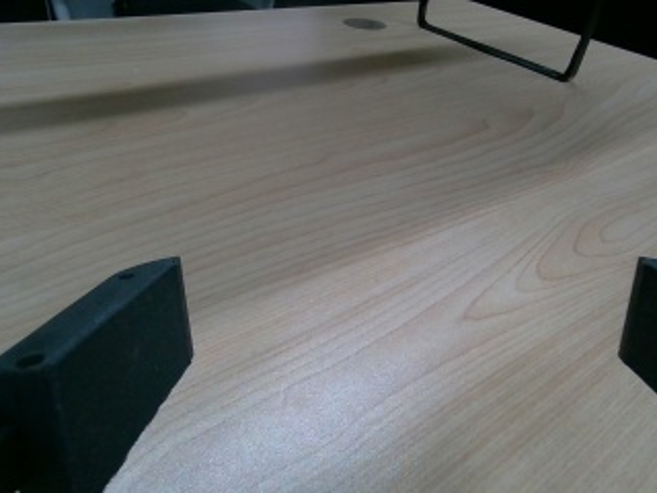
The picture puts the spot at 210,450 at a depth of 17.3 centimetres.
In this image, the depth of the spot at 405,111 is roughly 44.2 centimetres.
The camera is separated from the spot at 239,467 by 16.9 centimetres.
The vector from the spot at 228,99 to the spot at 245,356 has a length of 30.4 centimetres.
